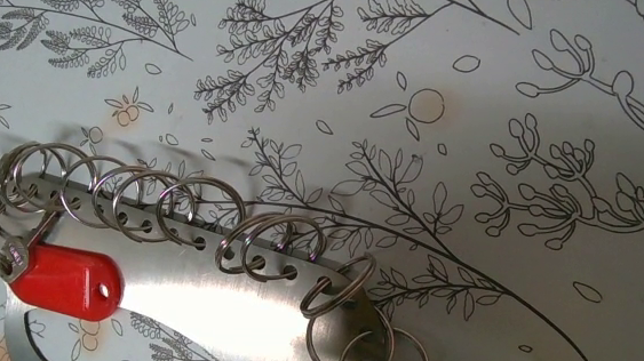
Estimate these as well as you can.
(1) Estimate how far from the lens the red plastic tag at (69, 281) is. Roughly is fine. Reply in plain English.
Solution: The camera is separated from the red plastic tag at (69, 281) by 15 centimeters.
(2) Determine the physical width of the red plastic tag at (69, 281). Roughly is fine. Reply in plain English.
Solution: The red plastic tag at (69, 281) measures 2 centimeters across.
